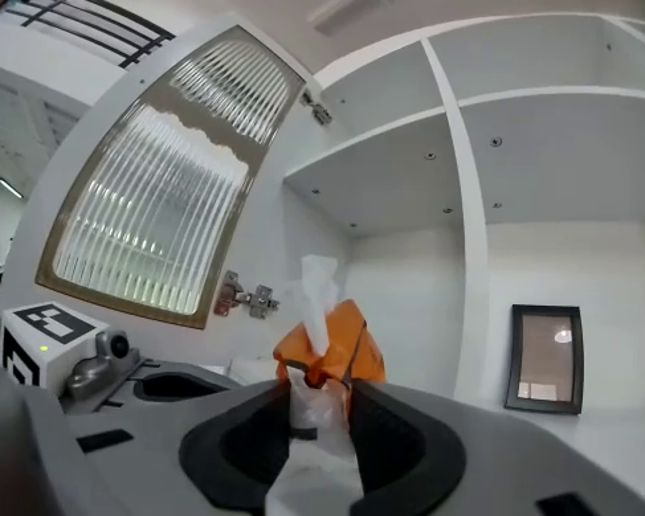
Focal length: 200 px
From the camera, the spot at pixel column 429, row 287 is more distant than the spot at pixel column 506, row 304 by 0.096 metres.
Checking the spot at pixel column 334, row 252 against the spot at pixel column 249, row 240, the one with less depth is the spot at pixel column 249, row 240.
The spot at pixel column 252, row 279 appears at a camera distance of 0.286 metres.
